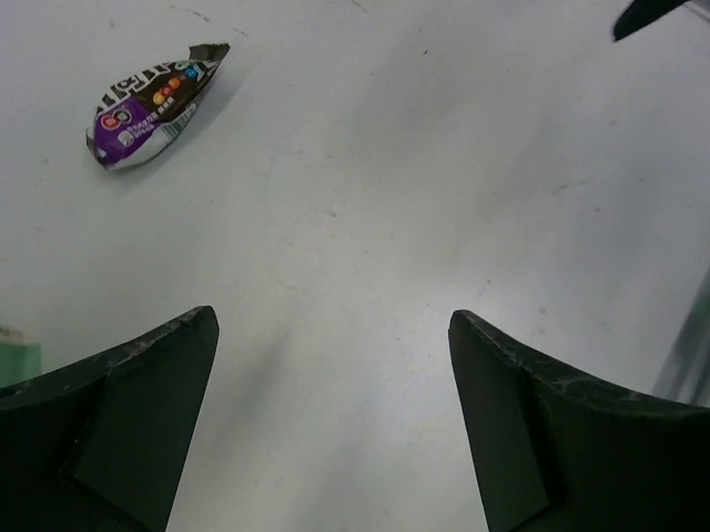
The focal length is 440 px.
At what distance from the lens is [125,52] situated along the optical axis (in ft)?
1.13

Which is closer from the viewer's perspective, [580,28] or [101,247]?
[101,247]

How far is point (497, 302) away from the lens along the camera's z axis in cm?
34.0

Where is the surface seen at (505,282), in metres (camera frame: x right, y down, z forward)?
(0.125, 0.009, 0.344)

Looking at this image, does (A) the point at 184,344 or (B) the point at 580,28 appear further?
(B) the point at 580,28

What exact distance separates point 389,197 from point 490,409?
25.6cm

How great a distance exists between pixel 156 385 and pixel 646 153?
0.43 meters

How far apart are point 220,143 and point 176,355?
10.16 inches

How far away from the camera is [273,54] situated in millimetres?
358

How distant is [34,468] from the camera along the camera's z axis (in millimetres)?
65

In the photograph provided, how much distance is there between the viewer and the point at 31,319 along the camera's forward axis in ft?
0.99

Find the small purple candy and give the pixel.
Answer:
(149, 102)

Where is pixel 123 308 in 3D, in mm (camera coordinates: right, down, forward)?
(-159, 27, 309)

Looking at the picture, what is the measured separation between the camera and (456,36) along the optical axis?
381mm

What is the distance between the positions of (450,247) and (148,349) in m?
0.28

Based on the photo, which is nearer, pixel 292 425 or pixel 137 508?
pixel 137 508

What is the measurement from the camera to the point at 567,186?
36.5 cm

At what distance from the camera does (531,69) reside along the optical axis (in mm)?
383
